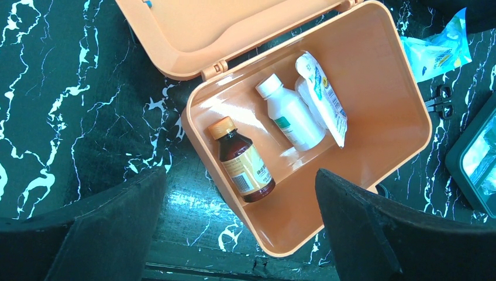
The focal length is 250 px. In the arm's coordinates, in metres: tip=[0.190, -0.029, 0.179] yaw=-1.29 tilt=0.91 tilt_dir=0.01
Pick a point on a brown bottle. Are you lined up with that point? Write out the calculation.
Brown bottle: at (240, 158)
Going straight down, the gripper lands at: (196, 155)
Error right in the picture ≈ 0.040 m
Error up in the picture ≈ -0.001 m
Picture right, in the arm's axes = (cos(yaw), sin(yaw)) = (cos(-1.29), sin(-1.29)) = (0.277, -0.961)
Picture up, in the arm's axes = (-sin(yaw), cos(yaw)) = (0.961, 0.277)
Move = error right × picture right + error up × picture up = 0.040 × (0.277, -0.961) + (-0.001) × (0.961, 0.277) = (0.010, -0.039) m
Target = tip + move = (0.190, -0.029) + (0.010, -0.039) = (0.200, -0.068) m
Length of the move = √(0.010² + (-0.039)²) = 0.040 m
Lined up (within 0.02 m)? 0.040 ≥ 0.02, so no
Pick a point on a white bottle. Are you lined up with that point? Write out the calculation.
White bottle: at (290, 114)
Going straight down, the gripper lands at: (196, 155)
Error right in the picture ≈ 0.101 m
Error up in the picture ≈ 0.049 m
Picture right, in the arm's axes = (cos(yaw), sin(yaw)) = (cos(-1.29), sin(-1.29)) = (0.277, -0.961)
Picture up, in the arm's axes = (-sin(yaw), cos(yaw)) = (0.961, 0.277)
Move = error right × picture right + error up × picture up = 0.101 × (0.277, -0.961) + 0.049 × (0.961, 0.277) = (0.075, -0.083) m
Target = tip + move = (0.190, -0.029) + (0.075, -0.083) = (0.265, -0.112) m
Length of the move = √(0.075² + (-0.083)²) = 0.112 m
Lined up (within 0.02 m)? 0.112 ≥ 0.02, so no
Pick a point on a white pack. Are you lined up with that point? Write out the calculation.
White pack: at (314, 88)
Going straight down, the gripper lands at: (196, 155)
Error right in the picture ≈ 0.119 m
Error up in the picture ≈ 0.076 m
Picture right, in the arm's axes = (cos(yaw), sin(yaw)) = (cos(-1.29), sin(-1.29)) = (0.277, -0.961)
Picture up, in the arm's axes = (-sin(yaw), cos(yaw)) = (0.961, 0.277)
Move = error right × picture right + error up × picture up = 0.119 × (0.277, -0.961) + 0.076 × (0.961, 0.277) = (0.106, -0.093) m
Target = tip + move = (0.190, -0.029) + (0.106, -0.093) = (0.296, -0.122) m
Length of the move = √(0.106² + (-0.093)²) = 0.141 m
Lined up (within 0.02 m)? 0.141 ≥ 0.02, so no
